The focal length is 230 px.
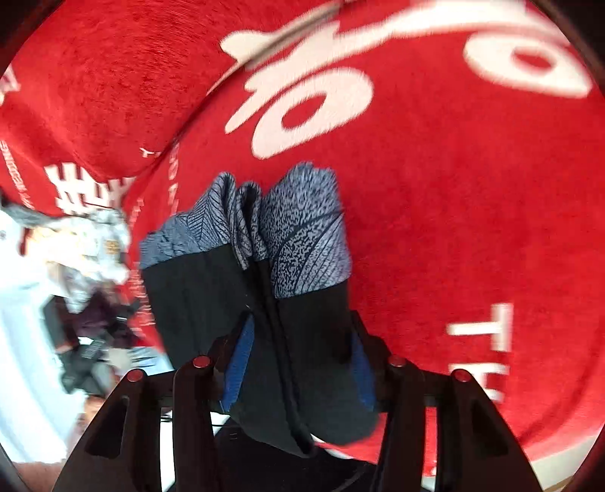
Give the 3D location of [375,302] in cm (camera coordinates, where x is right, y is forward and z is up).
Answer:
(5.0, 14.4, -2.8)

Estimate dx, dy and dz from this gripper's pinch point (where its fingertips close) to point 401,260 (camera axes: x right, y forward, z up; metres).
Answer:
(0.061, 0.003, 0.035)

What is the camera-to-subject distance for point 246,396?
13.2cm

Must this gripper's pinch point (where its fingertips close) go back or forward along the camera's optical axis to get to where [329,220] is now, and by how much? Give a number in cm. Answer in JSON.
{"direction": "back", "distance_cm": 2.5}

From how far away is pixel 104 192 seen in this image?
431 millimetres

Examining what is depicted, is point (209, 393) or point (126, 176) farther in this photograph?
point (126, 176)

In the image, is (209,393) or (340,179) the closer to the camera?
(209,393)

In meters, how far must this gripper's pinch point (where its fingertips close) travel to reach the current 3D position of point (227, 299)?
0.050

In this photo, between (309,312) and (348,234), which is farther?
(348,234)

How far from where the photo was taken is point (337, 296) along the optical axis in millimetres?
106

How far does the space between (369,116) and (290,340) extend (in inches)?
5.82

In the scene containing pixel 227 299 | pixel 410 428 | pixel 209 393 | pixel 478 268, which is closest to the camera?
pixel 410 428

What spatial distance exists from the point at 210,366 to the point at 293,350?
0.163 ft

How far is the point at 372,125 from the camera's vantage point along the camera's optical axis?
0.433 ft

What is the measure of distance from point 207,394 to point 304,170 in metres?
0.105

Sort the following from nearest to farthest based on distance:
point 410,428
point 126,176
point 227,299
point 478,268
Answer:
1. point 410,428
2. point 478,268
3. point 227,299
4. point 126,176

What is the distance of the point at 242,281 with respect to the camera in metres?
0.127

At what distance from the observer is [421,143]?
0.116 m

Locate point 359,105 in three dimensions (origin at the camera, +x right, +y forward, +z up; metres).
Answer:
(0.042, 0.135, 0.107)

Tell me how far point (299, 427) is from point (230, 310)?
8.7 cm

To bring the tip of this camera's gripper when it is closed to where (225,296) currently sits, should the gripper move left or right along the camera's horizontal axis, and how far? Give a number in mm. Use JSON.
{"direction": "left", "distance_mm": 48}

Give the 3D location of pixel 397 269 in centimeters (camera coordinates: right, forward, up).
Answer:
(6.0, 13.4, -0.7)

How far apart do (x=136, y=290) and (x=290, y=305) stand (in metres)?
0.594

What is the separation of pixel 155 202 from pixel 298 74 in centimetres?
34.8

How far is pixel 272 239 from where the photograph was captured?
0.390 ft

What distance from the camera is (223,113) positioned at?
0.226 meters

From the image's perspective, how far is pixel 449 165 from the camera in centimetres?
10.7
